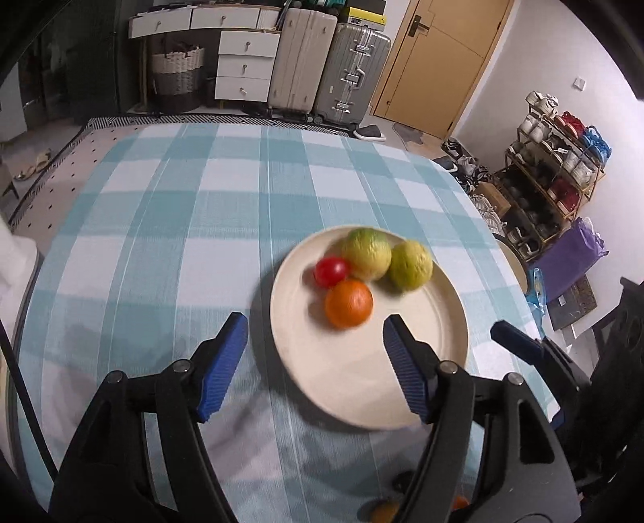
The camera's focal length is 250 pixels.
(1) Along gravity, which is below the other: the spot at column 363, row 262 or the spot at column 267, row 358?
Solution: The spot at column 267, row 358
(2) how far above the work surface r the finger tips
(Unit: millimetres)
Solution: About 77 mm
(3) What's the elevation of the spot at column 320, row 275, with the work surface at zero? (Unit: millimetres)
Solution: About 25 mm
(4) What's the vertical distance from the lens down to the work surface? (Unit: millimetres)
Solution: About 198 mm
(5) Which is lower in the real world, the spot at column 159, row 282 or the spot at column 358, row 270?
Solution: The spot at column 159, row 282
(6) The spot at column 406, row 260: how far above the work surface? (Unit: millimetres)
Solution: About 44 mm
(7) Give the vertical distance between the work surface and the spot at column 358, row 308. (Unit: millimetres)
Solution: About 34 mm
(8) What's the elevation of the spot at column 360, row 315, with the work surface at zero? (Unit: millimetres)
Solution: About 30 mm
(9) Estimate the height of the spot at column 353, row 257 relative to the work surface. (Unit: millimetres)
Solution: About 35 mm
